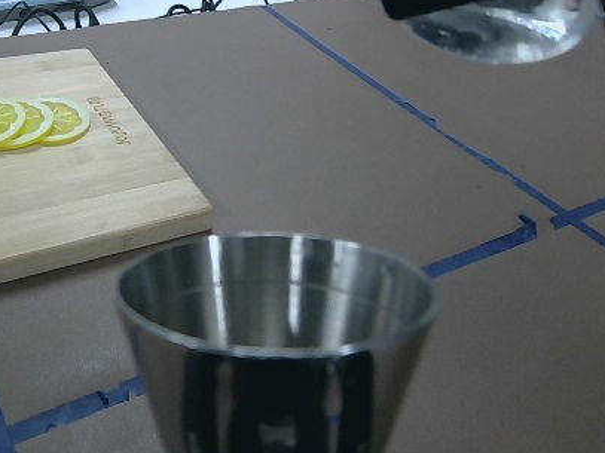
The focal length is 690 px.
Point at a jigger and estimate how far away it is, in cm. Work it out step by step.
Position in the image: (309, 385)
Endpoints: (137, 361), (415, 361)
Apparent size = 415 − 137 = 278 px
Real size ≈ 4.5 cm
Depth = focal length × real size ÷ apparent size = 690 × 4.5 ÷ 278 = 11.2 cm
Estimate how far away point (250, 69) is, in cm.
63.2
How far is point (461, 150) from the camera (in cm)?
54.5
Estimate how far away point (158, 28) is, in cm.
68.5
